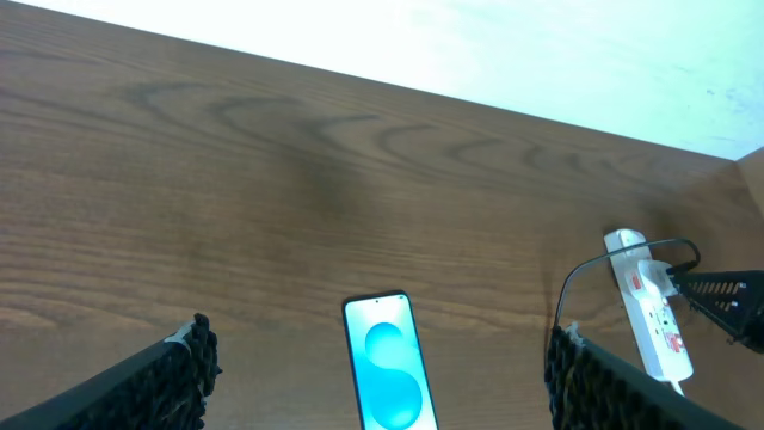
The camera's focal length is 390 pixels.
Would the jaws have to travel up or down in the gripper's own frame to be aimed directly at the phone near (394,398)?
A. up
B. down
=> B
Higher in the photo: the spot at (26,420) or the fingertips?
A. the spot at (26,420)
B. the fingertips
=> B
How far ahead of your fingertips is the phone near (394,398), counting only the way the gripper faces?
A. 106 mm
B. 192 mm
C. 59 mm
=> B
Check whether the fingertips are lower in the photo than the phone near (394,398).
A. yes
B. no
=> B
